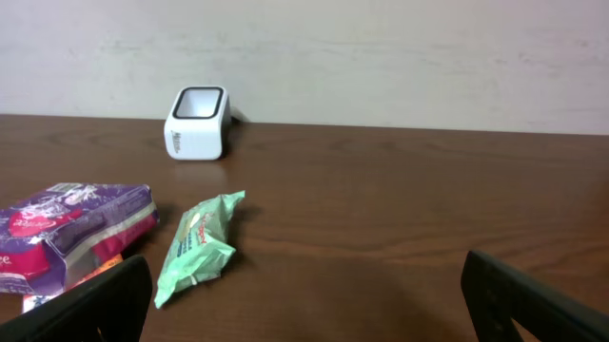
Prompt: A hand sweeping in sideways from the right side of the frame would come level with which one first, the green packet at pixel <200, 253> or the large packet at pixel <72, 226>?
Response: the green packet

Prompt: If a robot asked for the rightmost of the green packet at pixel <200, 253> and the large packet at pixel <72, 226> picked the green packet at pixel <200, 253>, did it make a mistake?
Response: no

